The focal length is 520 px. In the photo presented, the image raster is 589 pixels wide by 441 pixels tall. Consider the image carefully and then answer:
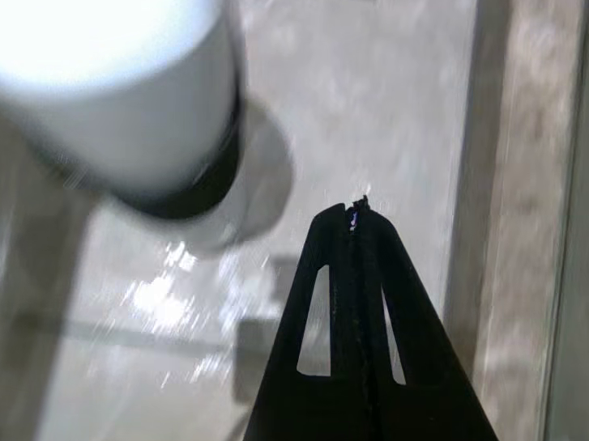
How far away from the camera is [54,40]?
8.6 cm

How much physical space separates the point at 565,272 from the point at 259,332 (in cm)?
17.6

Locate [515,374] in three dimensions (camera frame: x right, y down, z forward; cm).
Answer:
(11.9, 8.3, 27.3)

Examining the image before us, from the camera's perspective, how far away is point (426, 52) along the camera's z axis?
344mm

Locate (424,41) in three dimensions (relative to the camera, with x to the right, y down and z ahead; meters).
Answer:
(0.085, -0.117, 0.345)

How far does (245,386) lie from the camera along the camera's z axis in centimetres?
30.4

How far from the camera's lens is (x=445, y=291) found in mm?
322

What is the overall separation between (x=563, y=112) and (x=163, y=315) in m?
0.26

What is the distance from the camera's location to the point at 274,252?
0.32 m

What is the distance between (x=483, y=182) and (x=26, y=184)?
0.27 metres

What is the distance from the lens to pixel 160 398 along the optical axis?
0.30 meters

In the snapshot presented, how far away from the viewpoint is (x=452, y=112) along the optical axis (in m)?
0.34

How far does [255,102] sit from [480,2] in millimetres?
163

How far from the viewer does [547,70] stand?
0.30m

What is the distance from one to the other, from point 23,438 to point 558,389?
29.7 cm

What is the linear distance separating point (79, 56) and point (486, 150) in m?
0.26

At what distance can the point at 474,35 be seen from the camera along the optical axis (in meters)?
0.35

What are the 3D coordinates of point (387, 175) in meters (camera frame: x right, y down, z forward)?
(0.058, -0.028, 0.329)
